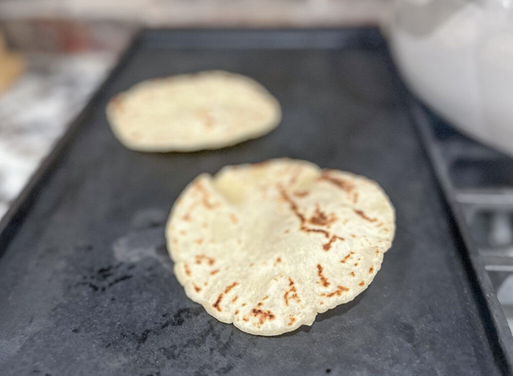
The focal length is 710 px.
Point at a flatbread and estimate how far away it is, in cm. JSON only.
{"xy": [278, 242], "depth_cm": 43.9}
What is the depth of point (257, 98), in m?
0.594
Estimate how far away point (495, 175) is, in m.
0.563
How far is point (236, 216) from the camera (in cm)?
47.4
